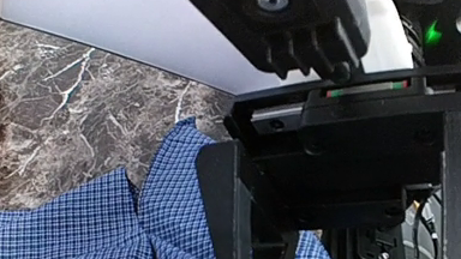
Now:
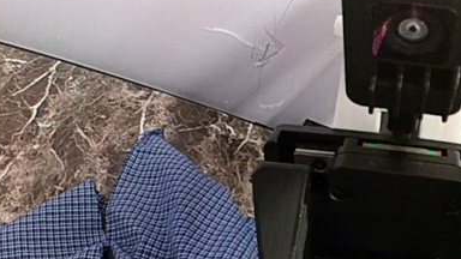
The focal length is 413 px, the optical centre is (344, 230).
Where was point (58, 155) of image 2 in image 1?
[88, 141]
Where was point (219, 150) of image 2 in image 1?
hidden
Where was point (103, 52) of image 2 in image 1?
[139, 40]
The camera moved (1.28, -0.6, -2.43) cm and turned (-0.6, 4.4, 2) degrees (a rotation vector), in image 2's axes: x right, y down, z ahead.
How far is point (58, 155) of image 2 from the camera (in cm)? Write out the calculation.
In image 1: (88, 141)
Lens distortion: too large to triangulate
Depth ≈ 41.4 cm
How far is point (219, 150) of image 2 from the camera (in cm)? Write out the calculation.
In image 1: hidden, so can't triangulate
Depth ≈ 56.3 cm
